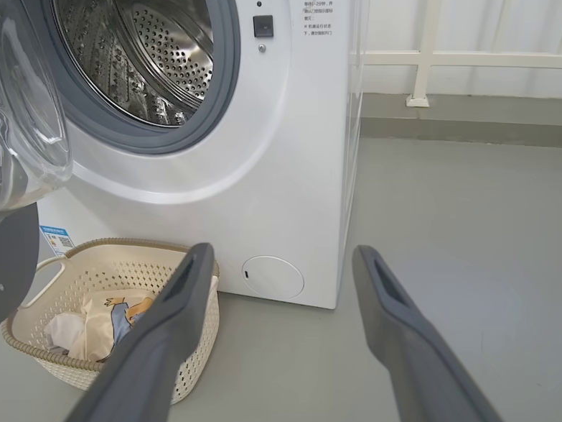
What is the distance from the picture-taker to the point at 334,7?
1.097ft

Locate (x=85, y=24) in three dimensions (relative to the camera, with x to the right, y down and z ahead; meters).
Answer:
(-0.286, -0.271, 0.494)

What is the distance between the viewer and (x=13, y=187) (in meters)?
0.282

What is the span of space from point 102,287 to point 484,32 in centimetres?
120.7

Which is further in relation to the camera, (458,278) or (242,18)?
(458,278)

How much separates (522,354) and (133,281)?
0.645 metres

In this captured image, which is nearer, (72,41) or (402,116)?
(72,41)

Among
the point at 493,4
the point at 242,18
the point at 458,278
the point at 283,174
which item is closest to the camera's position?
the point at 242,18

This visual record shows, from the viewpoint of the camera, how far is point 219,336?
60.3cm

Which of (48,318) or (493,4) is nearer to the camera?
(48,318)

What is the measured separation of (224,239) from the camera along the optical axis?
56.6 centimetres

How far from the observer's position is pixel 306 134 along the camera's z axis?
42.1cm

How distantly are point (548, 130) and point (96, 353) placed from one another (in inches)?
48.28

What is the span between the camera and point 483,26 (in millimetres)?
1027

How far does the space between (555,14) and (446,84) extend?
0.334 m

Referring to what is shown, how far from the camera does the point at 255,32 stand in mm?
378

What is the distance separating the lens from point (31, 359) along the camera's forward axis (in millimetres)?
581

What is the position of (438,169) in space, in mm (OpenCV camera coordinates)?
(436, -116, 993)

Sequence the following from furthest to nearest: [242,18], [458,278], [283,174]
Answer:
[458,278], [283,174], [242,18]

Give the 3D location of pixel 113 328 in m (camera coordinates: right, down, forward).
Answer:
(-0.252, 0.176, 0.534)

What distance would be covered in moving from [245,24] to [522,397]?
601 millimetres

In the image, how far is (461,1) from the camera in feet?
3.280

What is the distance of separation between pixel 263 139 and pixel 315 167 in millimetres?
76
